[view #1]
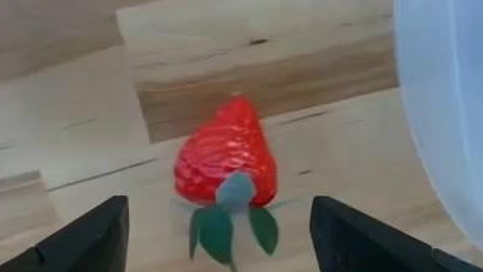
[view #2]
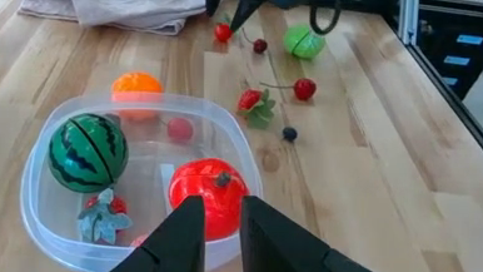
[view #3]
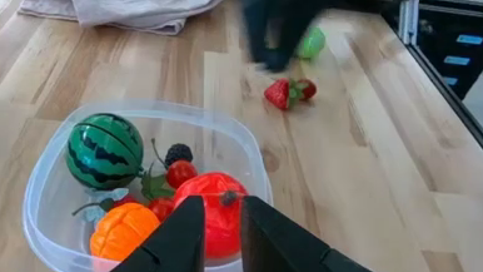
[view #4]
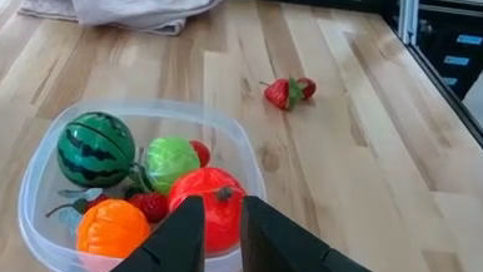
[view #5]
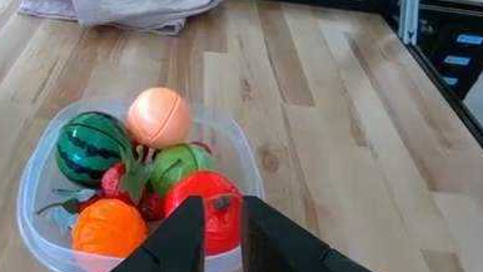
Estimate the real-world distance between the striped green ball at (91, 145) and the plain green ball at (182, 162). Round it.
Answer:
7 cm
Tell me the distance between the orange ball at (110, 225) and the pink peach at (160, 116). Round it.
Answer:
10 cm
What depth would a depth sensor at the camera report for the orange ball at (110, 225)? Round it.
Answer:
25 cm
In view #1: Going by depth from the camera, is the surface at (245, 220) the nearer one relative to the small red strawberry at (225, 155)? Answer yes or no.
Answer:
no
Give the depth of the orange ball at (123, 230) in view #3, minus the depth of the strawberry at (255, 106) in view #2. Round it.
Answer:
-17 cm
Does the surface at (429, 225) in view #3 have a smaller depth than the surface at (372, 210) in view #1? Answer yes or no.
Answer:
no
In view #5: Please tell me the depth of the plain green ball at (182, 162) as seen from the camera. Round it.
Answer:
29 cm
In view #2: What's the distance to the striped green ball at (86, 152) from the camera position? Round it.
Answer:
28 cm
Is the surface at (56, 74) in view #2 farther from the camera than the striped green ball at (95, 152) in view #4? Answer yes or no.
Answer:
yes
